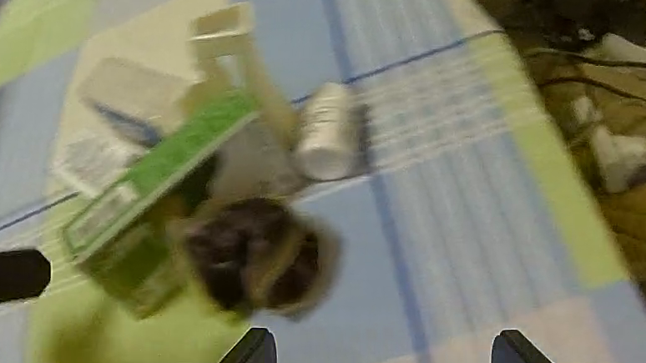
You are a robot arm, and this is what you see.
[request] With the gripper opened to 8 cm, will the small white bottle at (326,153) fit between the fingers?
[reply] Yep.
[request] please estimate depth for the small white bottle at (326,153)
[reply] 31.0 cm.
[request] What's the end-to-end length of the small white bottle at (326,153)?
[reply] 5.4 cm.
